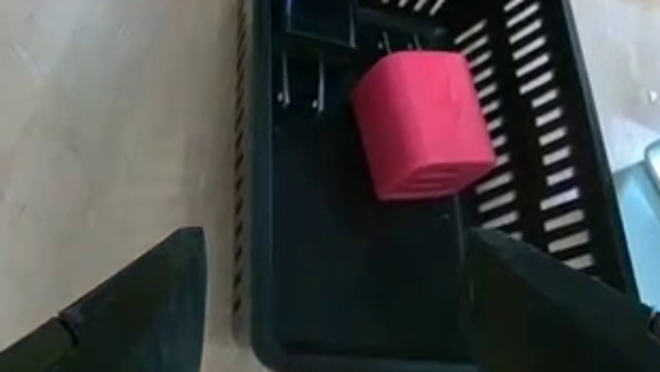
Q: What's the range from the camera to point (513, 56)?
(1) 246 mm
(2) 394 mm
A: (1) 246 mm
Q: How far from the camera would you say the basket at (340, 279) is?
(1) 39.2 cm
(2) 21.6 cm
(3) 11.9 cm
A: (2) 21.6 cm
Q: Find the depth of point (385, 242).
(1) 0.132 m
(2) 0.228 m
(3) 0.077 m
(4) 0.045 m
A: (2) 0.228 m
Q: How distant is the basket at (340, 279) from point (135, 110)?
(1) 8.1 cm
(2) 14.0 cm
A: (1) 8.1 cm
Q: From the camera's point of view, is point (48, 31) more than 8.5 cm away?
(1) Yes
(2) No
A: (1) Yes
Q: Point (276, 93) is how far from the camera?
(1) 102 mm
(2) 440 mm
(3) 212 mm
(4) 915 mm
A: (3) 212 mm
